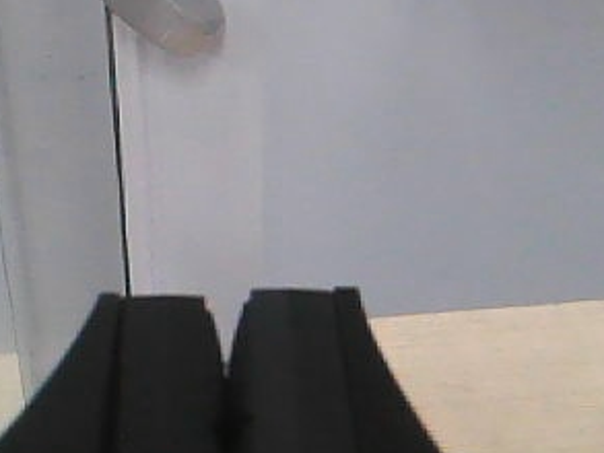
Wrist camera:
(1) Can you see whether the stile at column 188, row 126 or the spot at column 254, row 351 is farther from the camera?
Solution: the stile at column 188, row 126
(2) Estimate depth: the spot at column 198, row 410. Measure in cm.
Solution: approximately 9.5 centimeters
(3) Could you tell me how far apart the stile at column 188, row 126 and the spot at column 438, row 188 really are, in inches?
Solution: approximately 49.0 inches
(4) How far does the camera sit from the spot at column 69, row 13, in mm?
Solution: approximately 470 millimeters
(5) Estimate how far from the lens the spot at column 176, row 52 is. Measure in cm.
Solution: approximately 44.7 centimeters
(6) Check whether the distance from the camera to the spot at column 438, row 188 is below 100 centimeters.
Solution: nope
